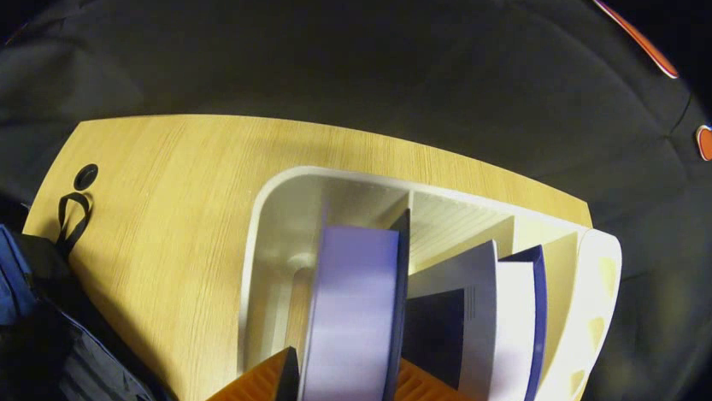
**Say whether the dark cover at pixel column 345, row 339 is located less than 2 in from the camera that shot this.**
No

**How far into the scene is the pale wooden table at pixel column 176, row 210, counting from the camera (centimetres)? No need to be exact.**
The depth is 30 cm.

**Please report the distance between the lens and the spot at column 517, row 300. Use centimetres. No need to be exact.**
About 10 cm.

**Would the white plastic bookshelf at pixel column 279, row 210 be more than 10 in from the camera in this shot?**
No

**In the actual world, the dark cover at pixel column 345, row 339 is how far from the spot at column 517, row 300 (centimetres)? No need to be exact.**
approx 8 cm

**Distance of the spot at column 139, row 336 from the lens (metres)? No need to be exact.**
Maybe 0.22 m.

